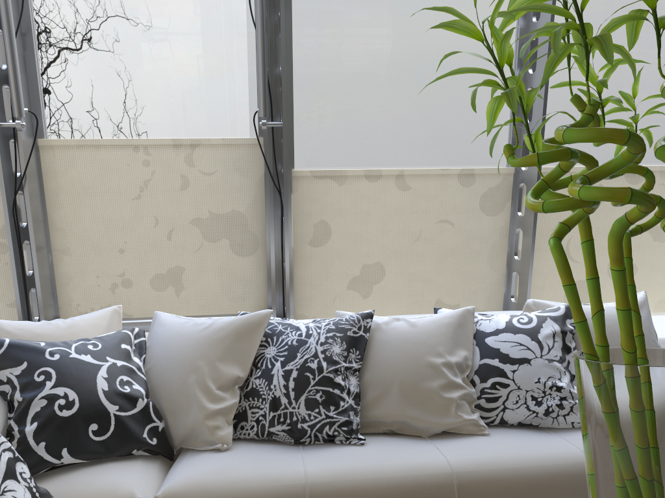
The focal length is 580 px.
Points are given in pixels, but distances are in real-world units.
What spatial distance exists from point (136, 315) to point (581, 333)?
3.23 meters

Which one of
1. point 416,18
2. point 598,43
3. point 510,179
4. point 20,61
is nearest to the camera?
point 598,43

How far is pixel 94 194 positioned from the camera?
11.3 ft

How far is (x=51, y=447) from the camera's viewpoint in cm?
177

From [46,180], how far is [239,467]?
7.77 ft

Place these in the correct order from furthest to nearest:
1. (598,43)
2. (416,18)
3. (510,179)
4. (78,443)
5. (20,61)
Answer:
(510,179)
(416,18)
(20,61)
(78,443)
(598,43)

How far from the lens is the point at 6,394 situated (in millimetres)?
1884

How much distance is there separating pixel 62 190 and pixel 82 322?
1.37 metres

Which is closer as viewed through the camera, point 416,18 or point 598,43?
point 598,43

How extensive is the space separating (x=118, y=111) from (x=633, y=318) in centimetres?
315

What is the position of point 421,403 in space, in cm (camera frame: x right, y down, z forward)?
(33, 57, 211)

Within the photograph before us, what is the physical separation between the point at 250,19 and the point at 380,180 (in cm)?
123

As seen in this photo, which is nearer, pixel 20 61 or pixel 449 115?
pixel 20 61

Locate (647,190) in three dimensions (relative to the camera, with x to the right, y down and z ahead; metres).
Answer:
(0.59, -0.11, 1.09)

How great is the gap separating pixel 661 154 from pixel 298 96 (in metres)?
2.88

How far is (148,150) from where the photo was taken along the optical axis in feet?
11.2

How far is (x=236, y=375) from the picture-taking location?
6.93 feet

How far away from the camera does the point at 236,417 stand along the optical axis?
2114 millimetres

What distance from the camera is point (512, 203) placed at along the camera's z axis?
150 inches

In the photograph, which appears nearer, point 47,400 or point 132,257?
point 47,400

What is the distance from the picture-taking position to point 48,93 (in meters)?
3.34

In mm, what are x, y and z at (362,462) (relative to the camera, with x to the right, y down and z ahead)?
(97, 683, 1844)

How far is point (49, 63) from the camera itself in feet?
10.8
